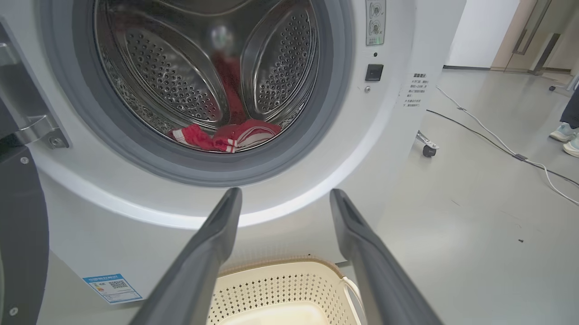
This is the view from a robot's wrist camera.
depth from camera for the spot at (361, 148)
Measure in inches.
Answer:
13.1in.
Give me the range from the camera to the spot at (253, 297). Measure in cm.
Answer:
43.0cm.
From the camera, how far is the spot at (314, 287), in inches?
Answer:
17.3in.
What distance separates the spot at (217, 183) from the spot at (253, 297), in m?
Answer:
0.257m.
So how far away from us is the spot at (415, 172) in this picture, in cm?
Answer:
89.3cm.
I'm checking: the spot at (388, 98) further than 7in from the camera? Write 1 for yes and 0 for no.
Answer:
1
